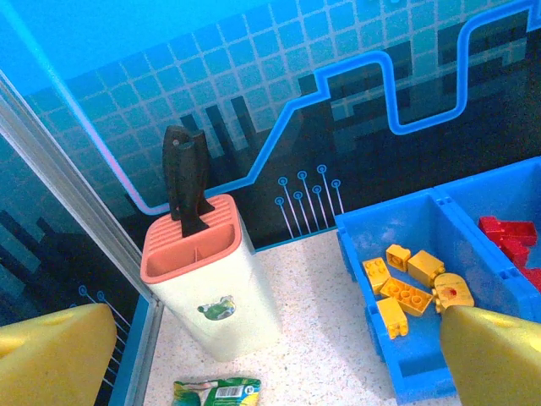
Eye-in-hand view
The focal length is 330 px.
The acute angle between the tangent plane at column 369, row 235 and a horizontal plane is 89 degrees.
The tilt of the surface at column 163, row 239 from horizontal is 2 degrees.
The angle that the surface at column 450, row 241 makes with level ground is 87 degrees.
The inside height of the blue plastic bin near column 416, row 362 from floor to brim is 11 cm.
